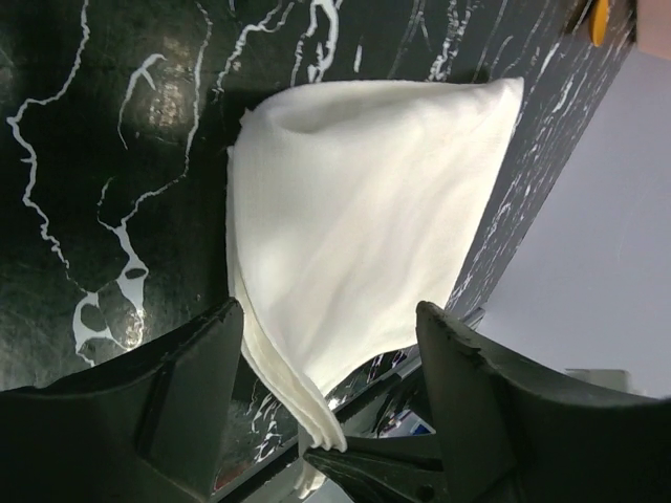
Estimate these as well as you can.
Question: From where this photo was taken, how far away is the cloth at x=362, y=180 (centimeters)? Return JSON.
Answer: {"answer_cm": 19.4}

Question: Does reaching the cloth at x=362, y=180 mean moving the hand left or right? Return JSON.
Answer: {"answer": "right"}

